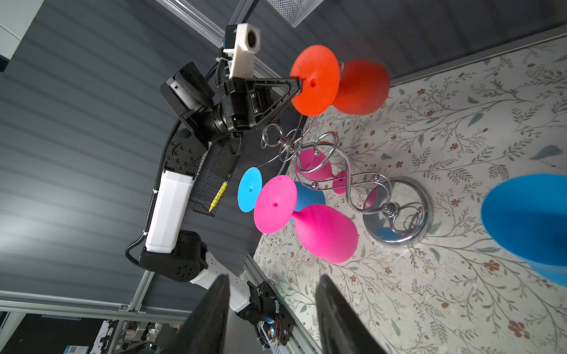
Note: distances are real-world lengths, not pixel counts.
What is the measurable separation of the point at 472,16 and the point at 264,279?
89.1 cm

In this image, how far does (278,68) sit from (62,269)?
1020 millimetres

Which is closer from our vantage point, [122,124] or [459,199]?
[459,199]

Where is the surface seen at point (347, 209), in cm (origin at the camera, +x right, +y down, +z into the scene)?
(21.0, 9.7, 57.1)

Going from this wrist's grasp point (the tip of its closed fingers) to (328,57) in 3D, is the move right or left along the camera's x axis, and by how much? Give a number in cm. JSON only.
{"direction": "right", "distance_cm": 6.1}

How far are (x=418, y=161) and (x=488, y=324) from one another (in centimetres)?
28.7

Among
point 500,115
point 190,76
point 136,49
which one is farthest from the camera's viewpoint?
point 136,49

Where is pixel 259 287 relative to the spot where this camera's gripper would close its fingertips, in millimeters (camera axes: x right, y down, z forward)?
(-59, 341, 640)

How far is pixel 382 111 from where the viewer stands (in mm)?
596

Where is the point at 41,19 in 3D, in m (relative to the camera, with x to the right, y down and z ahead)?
(-0.683, -0.423, 0.577)

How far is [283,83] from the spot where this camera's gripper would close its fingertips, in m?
0.240

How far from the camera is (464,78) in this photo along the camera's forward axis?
0.441 metres

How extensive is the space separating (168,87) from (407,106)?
1.877 feet

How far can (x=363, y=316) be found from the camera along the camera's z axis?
1.425ft

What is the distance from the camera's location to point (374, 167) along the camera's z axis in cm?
55.1

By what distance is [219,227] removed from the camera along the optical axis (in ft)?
2.858

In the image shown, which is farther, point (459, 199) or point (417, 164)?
point (417, 164)

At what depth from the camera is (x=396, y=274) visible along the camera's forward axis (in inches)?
16.18

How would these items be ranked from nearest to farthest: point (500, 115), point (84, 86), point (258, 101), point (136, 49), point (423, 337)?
point (258, 101) → point (423, 337) → point (500, 115) → point (84, 86) → point (136, 49)

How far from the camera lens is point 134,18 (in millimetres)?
674

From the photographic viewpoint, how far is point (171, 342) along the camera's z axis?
6.0 centimetres

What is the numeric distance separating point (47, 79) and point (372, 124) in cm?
99.3

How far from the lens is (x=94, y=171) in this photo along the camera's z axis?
66.3 centimetres

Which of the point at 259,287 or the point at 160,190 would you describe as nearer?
the point at 160,190

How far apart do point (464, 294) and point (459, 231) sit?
0.313 ft

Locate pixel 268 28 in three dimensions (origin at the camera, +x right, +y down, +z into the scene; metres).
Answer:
(-0.021, -0.449, 0.658)

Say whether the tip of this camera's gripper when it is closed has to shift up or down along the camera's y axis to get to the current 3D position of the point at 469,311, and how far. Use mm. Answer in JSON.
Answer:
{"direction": "down", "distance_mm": 151}
